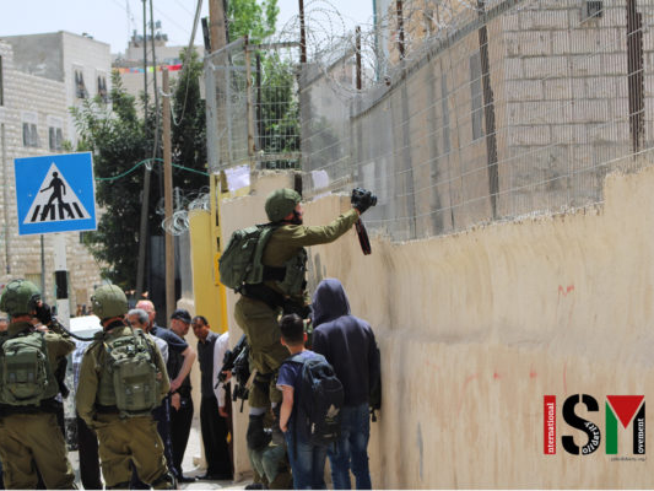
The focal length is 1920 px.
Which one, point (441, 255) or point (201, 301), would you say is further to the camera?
point (201, 301)

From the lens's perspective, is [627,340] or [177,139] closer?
[627,340]

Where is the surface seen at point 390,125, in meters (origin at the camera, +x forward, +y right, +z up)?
(13.13, 0.44, 0.82)

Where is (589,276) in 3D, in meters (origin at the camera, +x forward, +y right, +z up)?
(7.89, 1.08, -0.13)

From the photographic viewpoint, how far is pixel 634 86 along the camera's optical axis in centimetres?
731

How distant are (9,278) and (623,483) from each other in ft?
227

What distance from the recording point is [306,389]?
426 inches

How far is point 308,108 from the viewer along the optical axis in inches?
691

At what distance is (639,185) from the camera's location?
7.11 meters

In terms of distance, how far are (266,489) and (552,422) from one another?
571 cm

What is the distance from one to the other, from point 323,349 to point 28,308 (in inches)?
110

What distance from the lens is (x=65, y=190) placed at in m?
16.9

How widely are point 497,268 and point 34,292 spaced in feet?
16.8

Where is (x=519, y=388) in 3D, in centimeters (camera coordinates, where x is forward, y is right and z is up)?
(883, 89, -66)

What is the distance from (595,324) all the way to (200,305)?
18.9 metres

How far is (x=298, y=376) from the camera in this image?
10906mm

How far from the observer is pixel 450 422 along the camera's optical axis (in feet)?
34.9

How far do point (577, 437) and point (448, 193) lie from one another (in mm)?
3268

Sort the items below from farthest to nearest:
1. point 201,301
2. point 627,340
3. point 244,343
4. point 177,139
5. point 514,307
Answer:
1. point 177,139
2. point 201,301
3. point 244,343
4. point 514,307
5. point 627,340

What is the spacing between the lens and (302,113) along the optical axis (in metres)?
17.9

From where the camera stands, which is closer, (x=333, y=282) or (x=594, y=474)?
(x=594, y=474)

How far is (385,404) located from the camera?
43.0ft

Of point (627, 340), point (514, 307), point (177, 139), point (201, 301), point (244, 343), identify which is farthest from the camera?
point (177, 139)
